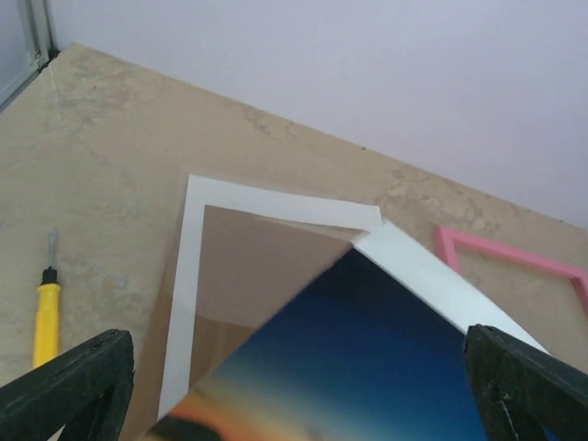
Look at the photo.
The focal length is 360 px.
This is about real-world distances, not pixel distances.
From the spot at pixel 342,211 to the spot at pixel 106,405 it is 501 millimeters.
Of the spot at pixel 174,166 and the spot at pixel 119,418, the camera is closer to the spot at pixel 119,418.
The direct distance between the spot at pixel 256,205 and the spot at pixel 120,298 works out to 214 millimeters.
